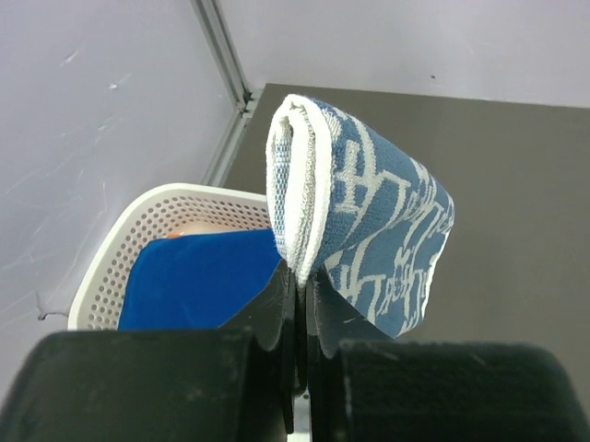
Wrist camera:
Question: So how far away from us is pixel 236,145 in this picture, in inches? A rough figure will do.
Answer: 25 inches

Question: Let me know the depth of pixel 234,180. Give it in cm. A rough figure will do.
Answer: 57 centimeters

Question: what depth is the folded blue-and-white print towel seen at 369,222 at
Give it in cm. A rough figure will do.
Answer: 14 centimeters

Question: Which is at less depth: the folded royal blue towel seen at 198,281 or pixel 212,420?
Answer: Pixel 212,420

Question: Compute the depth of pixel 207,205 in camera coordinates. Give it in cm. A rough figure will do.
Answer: 49 centimeters

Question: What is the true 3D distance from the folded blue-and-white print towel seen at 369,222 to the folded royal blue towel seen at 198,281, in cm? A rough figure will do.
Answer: 30 centimeters

